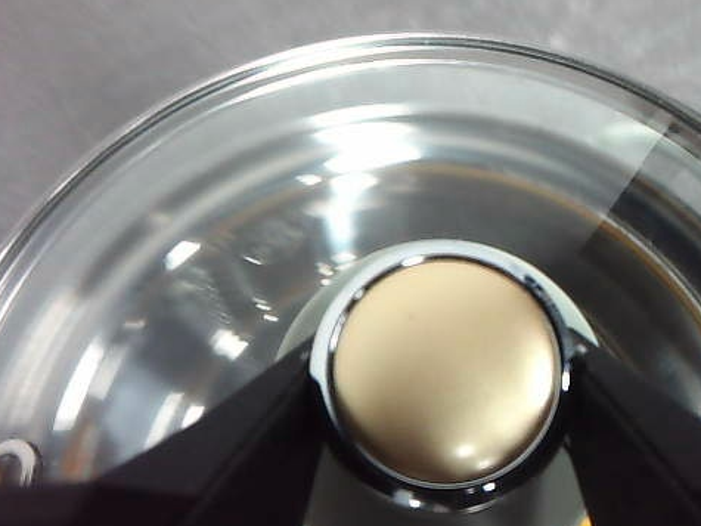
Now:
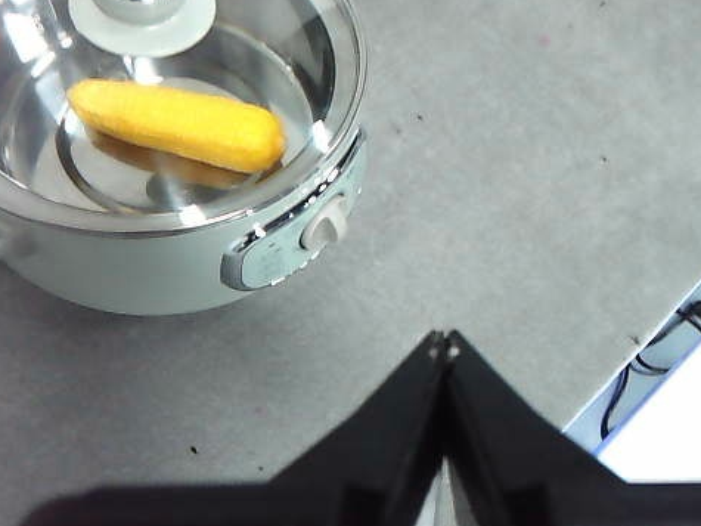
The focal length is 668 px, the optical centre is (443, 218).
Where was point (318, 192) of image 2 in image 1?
out of view
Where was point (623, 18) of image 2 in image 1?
out of view
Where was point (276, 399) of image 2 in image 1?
out of view
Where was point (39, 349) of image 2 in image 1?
out of view
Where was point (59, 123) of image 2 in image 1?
hidden
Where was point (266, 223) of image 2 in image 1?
out of view
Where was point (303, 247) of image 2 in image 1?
out of view
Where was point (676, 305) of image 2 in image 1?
out of view
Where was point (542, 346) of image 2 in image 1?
out of view
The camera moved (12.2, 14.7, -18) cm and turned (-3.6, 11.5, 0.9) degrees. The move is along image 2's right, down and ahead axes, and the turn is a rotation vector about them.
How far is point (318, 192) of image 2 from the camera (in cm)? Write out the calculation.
Same point in image 1: out of view, so can't triangulate
Depth by eye: about 37.5 cm
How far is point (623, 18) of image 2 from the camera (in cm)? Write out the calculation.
Same point in image 1: out of view, so can't triangulate
Depth by eye: about 66.3 cm
